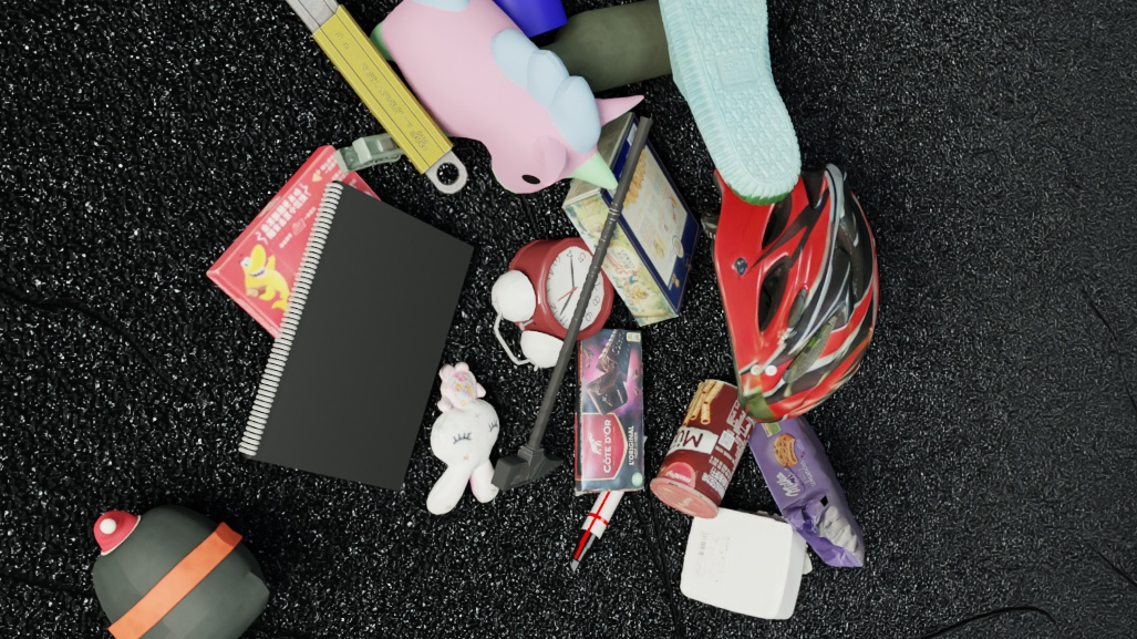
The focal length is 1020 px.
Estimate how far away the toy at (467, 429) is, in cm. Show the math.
Edges: (461, 361), (453, 509)
Real size ≈ 12.3 cm
Size in the image = √((461 - 453)² + (509 - 361)²) = 148 px
Distance = focal length · real size / size in the image = 1020 · 12.3 / 148 = 84.8 cm
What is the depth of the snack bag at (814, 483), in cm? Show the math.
Edges: (775, 422), (842, 567)
Real size ≈ 16.2 cm
Size in the image = √((842 - 775)² + (567 - 422)²) = 160 px
Distance = focal length · real size / size in the image = 1020 · 16.2 / 160 = 103.3 cm
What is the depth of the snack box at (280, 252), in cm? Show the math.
Edges: (358, 173), (238, 306)
Real size ≈ 13.3 cm
Size in the image = √((358 - 238)² + (306 - 173)²) = 179 px
Distance = focal length · real size / size in the image = 1020 · 13.3 / 179 = 75.8 cm
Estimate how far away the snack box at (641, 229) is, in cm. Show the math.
Edges: (627, 113), (640, 326)
Real size ≈ 19.5 cm
Size in the image = √((640 - 627)² + (326 - 113)²) = 213 px
Distance = focal length · real size / size in the image = 1020 · 19.5 / 213 = 93.4 cm
